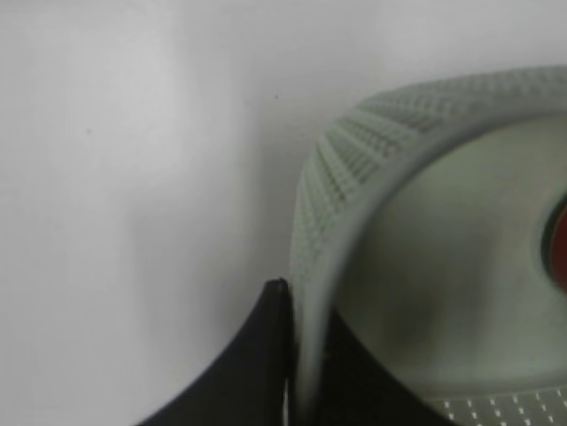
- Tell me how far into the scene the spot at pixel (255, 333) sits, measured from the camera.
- around 0.090 metres
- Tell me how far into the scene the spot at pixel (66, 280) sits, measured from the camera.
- around 0.193 metres
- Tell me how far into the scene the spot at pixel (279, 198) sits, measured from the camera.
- around 0.192 metres
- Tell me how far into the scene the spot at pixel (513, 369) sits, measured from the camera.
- around 0.186 metres
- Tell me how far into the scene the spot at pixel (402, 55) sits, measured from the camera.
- around 0.181 metres
